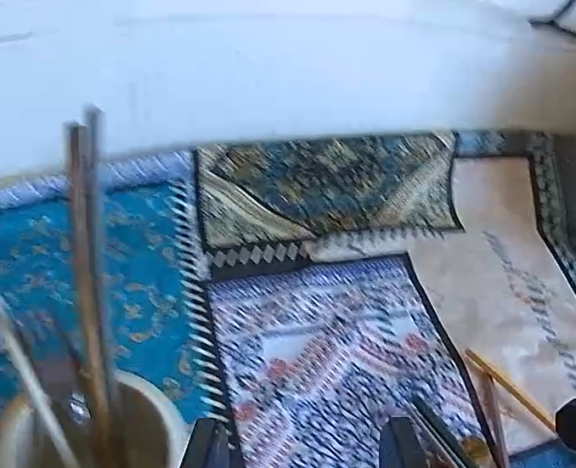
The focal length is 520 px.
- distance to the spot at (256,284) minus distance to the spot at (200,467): 309 millimetres
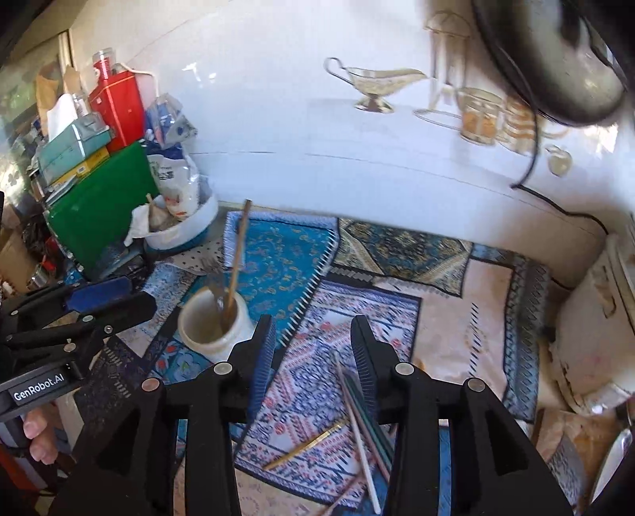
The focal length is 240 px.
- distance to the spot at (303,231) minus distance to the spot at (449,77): 286 millimetres
